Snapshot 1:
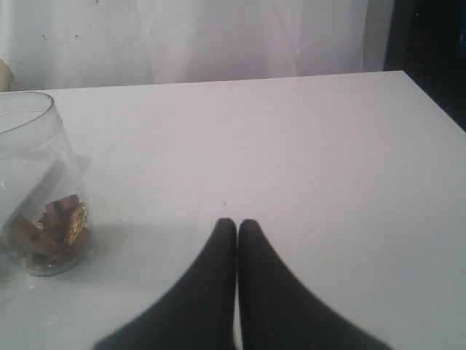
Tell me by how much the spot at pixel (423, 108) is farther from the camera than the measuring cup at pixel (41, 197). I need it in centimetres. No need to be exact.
23

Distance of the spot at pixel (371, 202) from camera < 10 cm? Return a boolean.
false

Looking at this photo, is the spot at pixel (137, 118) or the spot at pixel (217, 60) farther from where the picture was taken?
spot at pixel (217, 60)

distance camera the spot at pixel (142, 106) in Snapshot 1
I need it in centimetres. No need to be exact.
57

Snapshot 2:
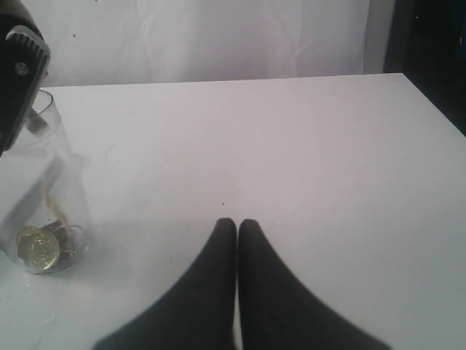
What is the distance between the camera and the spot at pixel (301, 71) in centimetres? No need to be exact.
65

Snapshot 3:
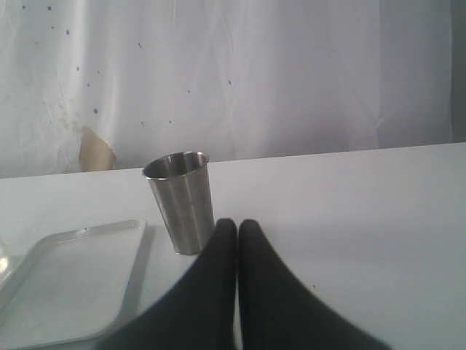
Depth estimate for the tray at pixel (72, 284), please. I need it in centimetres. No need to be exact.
41

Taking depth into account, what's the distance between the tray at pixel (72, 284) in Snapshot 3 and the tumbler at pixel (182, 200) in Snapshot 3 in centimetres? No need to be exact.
16

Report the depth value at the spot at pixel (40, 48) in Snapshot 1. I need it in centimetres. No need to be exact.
69

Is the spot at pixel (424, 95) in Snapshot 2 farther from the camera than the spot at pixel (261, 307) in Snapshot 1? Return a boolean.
true

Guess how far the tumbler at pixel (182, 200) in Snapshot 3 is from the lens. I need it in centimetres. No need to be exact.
40

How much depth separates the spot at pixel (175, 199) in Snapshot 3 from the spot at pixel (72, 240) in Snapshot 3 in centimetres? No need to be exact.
12

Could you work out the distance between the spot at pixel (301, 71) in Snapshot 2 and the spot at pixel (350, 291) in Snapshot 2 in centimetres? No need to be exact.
48

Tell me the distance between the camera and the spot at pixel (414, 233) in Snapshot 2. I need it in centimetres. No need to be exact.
29

